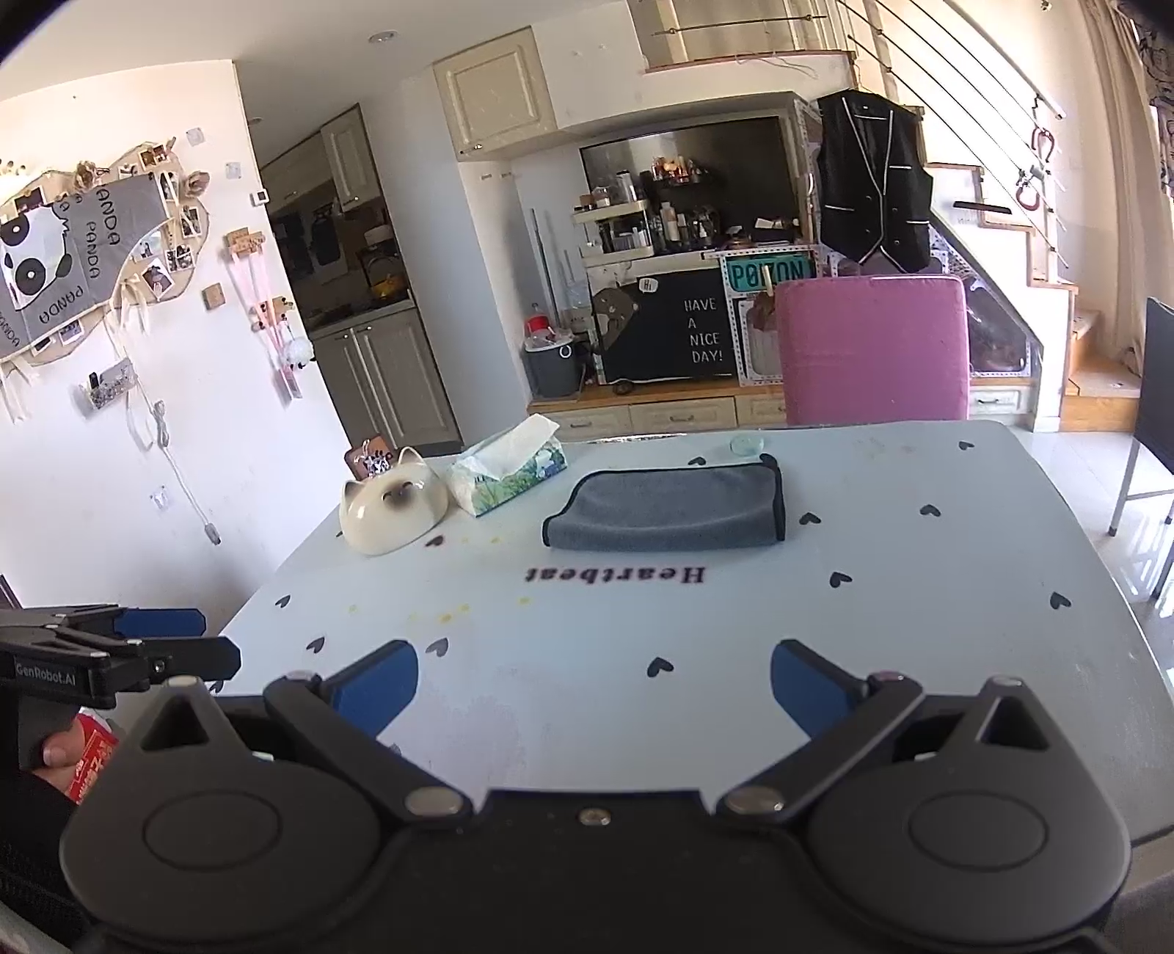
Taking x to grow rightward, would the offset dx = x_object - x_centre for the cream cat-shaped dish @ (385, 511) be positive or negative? Negative
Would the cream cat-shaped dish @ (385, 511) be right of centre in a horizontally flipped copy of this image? Yes
